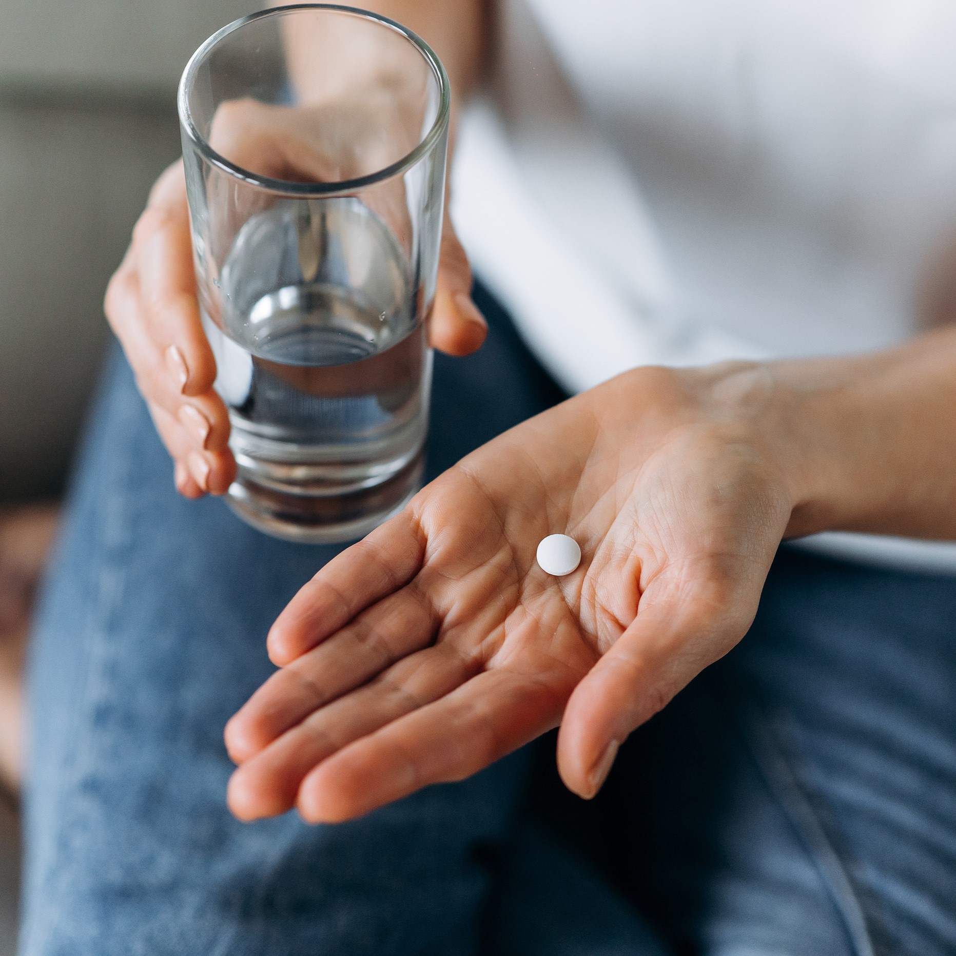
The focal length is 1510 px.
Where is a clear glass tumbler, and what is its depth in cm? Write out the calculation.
Pixel: (316, 257)
Endpoints: (309, 5), (328, 540)
Size in the image = sqrt((328 - 309)^2 + (540 - 5)^2) = 535 px
Physical size: about 13.5 cm
Depth = focal length * physical size / size in the image = 1510 * 13.5 / 535 = 38.1 cm
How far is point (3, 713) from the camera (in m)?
0.539
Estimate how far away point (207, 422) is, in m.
0.371
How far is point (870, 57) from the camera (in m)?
0.403
